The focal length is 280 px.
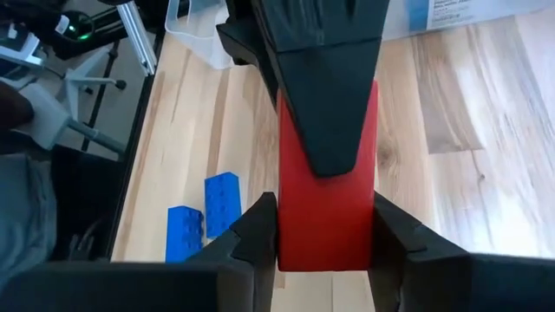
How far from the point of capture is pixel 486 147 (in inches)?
8.98

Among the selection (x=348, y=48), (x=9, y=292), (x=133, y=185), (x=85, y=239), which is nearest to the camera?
(x=9, y=292)

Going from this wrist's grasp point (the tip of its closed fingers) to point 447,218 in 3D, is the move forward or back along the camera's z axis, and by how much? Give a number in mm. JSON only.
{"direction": "forward", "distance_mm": 113}

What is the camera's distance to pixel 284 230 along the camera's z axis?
8.4 centimetres

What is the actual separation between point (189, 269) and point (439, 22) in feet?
1.050

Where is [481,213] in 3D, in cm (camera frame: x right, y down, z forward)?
(15.1, 4.2, 21.4)

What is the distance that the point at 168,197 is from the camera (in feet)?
1.122

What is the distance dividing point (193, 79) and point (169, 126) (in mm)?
75

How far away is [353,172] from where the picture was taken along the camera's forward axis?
0.083 meters

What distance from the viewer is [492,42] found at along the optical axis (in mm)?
256

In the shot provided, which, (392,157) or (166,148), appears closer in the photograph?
(392,157)

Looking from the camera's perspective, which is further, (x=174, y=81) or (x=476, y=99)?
(x=174, y=81)

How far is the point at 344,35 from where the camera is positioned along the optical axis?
7.3cm

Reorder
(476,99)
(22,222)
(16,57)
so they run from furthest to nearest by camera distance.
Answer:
(16,57)
(22,222)
(476,99)

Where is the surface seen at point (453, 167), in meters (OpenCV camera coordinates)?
(0.141, 0.008, 0.232)

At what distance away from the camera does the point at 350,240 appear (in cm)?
8.5

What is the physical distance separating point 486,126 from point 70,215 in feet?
2.866

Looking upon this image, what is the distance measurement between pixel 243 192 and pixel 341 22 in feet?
0.818

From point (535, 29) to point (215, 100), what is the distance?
0.335 metres

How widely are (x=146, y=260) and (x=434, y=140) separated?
0.327 m

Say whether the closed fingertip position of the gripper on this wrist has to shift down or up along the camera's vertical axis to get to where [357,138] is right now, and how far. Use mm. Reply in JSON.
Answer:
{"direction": "up", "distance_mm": 24}

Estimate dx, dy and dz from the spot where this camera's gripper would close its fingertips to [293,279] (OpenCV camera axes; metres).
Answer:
(-0.002, 0.089, 0.142)

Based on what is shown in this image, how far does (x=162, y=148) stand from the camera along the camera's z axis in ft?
1.232

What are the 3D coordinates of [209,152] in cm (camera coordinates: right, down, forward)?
(-9.0, -0.7, 34.1)

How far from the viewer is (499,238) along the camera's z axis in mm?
204

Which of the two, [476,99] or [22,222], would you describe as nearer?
[476,99]

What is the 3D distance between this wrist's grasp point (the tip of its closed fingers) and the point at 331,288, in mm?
159
